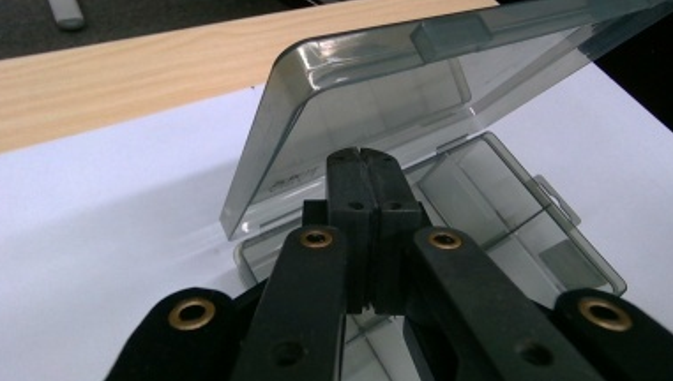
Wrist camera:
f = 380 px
**What is the depth value of point 656,281? A rough figure will do.**
299 mm.

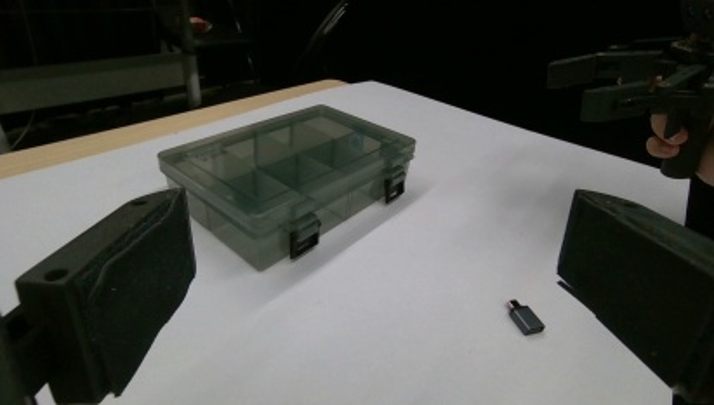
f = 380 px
**What is the depth value of point 202,172? A rough figure will do.**
286 mm.

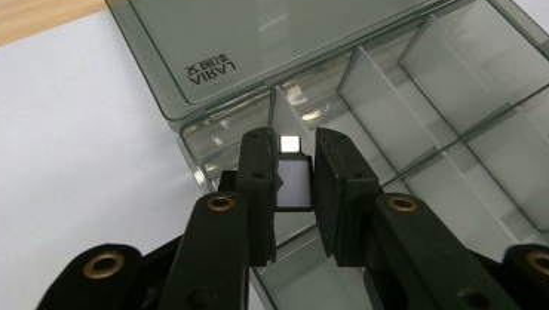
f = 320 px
**What is the depth value of point 328,15? A rough figure will do.**
219 mm.

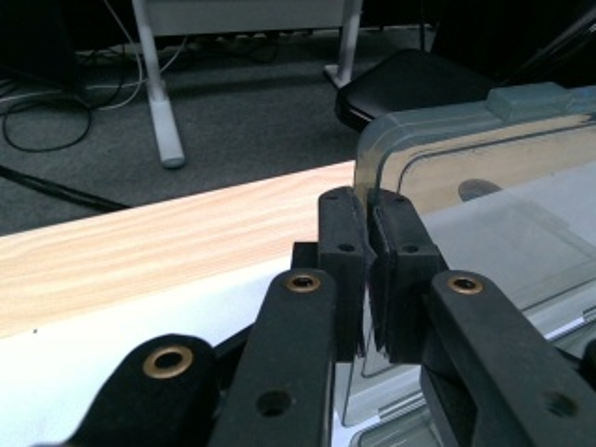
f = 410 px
**What is the depth value of point 207,95? A rough figure will do.**
1590 mm.

